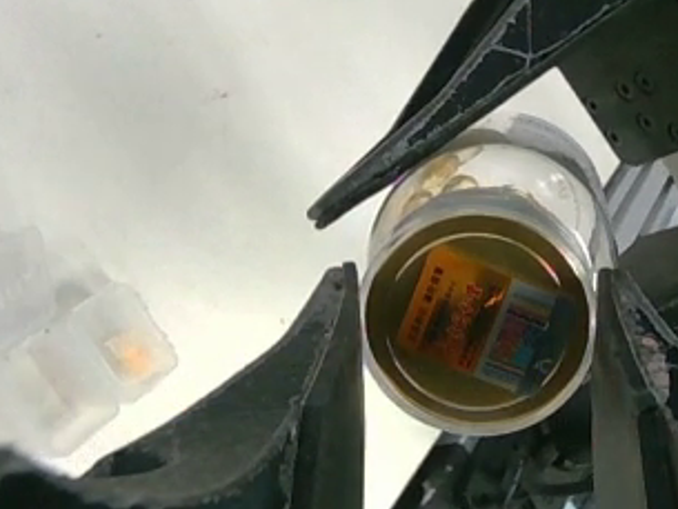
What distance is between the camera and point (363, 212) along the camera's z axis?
1.519ft

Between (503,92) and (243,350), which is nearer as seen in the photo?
(503,92)

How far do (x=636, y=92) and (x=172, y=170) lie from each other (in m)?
0.239

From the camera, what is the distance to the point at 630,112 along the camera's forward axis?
0.204 meters

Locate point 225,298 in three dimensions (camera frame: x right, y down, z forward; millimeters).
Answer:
(-47, 18, 394)

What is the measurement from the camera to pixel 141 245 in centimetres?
37.3

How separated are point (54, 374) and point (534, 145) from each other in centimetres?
22.7

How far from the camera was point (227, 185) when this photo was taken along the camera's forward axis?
1.339 feet

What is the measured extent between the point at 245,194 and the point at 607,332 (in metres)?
0.304

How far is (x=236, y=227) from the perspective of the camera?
40.7 centimetres

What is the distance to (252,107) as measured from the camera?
429 mm

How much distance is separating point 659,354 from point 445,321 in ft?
0.139

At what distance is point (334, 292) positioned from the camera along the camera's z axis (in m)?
0.138

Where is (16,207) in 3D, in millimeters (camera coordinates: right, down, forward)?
(-116, -18, 342)

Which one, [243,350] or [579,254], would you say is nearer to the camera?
[579,254]

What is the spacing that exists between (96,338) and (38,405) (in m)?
0.030

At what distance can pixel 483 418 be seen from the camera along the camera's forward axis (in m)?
0.144

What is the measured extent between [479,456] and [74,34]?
285 mm

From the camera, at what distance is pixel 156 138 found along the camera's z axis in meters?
0.389

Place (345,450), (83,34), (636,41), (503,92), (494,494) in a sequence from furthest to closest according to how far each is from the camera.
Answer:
(494,494) → (83,34) → (636,41) → (503,92) → (345,450)

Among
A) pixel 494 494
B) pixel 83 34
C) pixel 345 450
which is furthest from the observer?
pixel 494 494

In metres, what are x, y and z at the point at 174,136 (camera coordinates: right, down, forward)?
(-0.071, -0.052, 0.395)

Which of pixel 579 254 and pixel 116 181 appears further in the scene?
pixel 116 181
